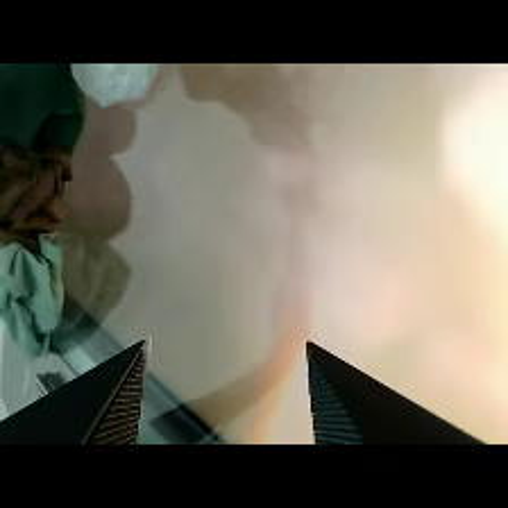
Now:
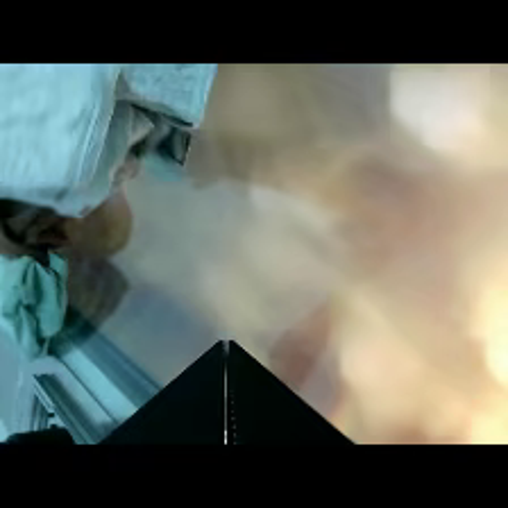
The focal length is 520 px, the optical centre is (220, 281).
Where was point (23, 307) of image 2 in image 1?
[15, 300]
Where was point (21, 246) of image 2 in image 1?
[7, 232]
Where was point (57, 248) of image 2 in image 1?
[49, 233]
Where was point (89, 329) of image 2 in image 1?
[91, 324]
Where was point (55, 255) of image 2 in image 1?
[47, 240]
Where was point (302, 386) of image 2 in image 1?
hidden
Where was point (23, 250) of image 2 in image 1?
[10, 237]
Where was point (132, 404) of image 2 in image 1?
hidden
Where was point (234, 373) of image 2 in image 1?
on the gripper
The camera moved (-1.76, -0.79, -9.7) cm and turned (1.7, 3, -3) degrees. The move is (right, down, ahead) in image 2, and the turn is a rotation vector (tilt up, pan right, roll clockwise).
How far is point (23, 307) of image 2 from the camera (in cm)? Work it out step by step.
Same point in image 1: (15, 300)
Lens distortion: small
Without the rotation = (15, 300) rotated by (-1.7, -3, 3) degrees = (-19, 304)
Disparity in x = -19 - 23 = -42 px
Pixels from centre = -19 - 220 = -239 px
Depth = (focal length * move right - pixels from centre * move ahead) / disparity = (520 * (-1.76) - (-239) * (-9.7)) / (-42) = (-915.2 - 2318.3) / (-42) = -3233.5 / (-42) = 77.0 cm
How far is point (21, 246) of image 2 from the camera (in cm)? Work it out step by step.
Same point in image 1: (7, 232)
Lens distortion: small
Without the rotation = (7, 232) rotated by (-1.7, -3, 3) degrees = (-22, 235)
Disparity in x = -22 - 21 = -43 px
Pixels from centre = -22 - 220 = -242 px
Depth = (focal length * move right - pixels from centre * move ahead) / disparity = (520 * (-1.76) - (-242) * (-9.7)) / (-43) = (-915.2 - 2347.4) / (-43) = -3262.6 / (-43) = 75.9 cm
